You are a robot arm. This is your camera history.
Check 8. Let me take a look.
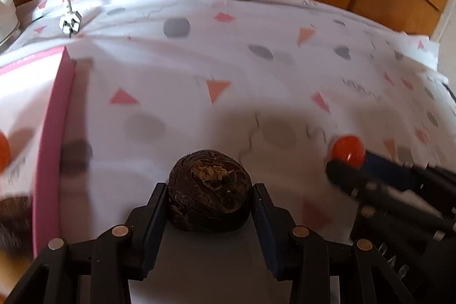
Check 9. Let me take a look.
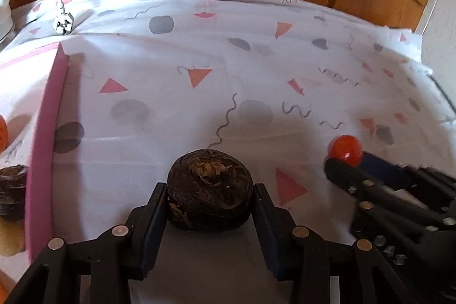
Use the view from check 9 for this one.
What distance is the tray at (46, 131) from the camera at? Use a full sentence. The camera sees the tray at (46, 131) at a depth of 4.8 inches.
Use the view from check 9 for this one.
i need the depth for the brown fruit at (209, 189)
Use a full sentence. In camera coordinates, the brown fruit at (209, 189) has a depth of 4.0 inches.
